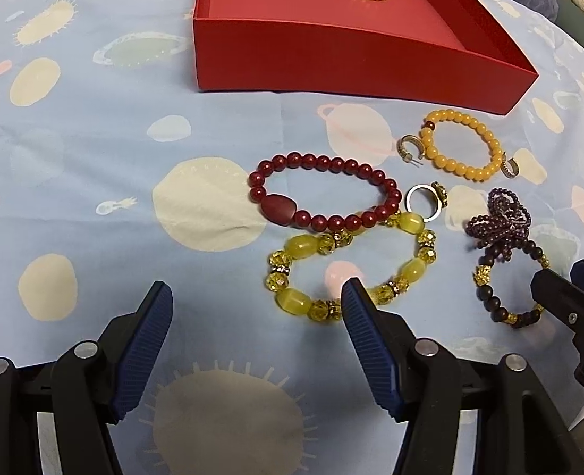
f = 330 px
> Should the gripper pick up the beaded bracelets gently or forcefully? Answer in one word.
Gently
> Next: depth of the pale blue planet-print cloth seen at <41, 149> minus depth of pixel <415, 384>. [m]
0.067 meters
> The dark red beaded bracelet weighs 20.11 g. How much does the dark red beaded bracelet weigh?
It weighs 20.11 g.
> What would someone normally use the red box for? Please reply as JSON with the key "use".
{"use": "storing or holding small items"}
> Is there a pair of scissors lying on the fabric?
No, there are no scissors in view.
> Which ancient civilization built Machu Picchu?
Machu Picchu was built by the Inca.
